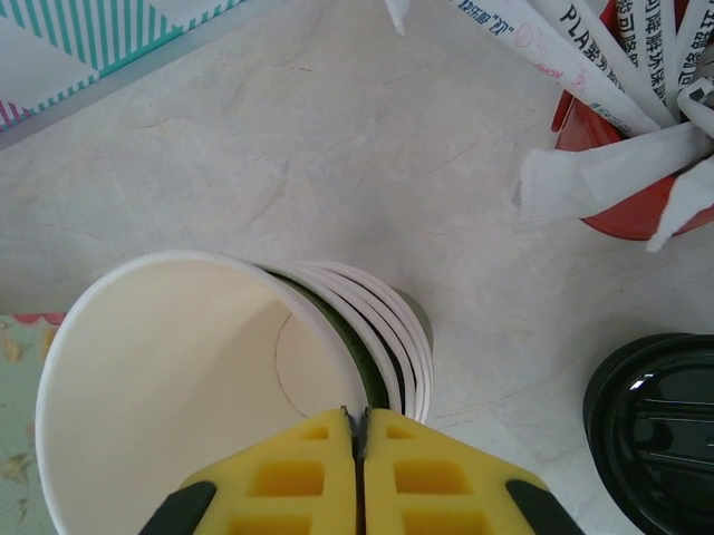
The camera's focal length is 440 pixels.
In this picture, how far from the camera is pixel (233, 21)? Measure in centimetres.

34.3 centimetres.

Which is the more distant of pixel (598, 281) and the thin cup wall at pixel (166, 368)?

Pixel (598, 281).

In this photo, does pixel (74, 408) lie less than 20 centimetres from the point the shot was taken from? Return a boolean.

True

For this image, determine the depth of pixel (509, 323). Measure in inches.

10.3 inches.

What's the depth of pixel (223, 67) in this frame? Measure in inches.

13.1 inches.

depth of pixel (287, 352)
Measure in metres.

0.175 metres.

